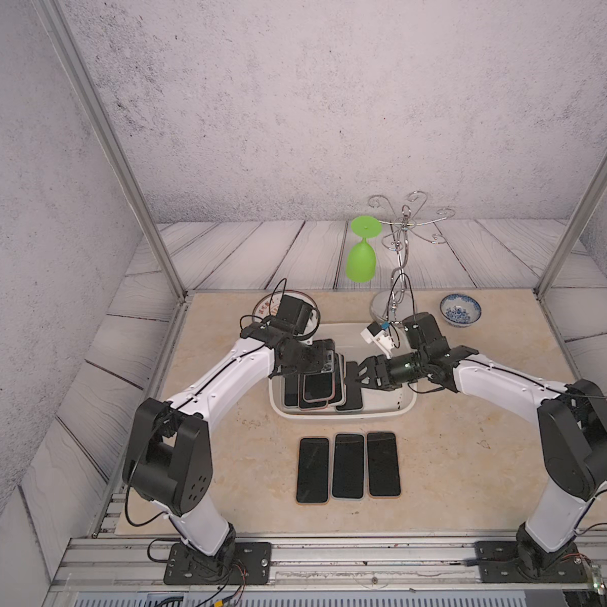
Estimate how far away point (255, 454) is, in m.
0.90
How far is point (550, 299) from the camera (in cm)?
124.3
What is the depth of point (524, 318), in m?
1.17
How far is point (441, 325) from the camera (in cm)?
112.4
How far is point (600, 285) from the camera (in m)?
1.00
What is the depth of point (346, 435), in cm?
91.2
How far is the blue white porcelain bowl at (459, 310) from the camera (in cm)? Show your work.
Edge pixels: (438, 310), (480, 310)
Actual span ≈ 12.2 cm
Apparent span = 480 − 438 = 42 px
Focal length ≈ 380 px
Depth = focal length × actual span / apparent span = 380 × 12.2 / 42 = 110.4 cm
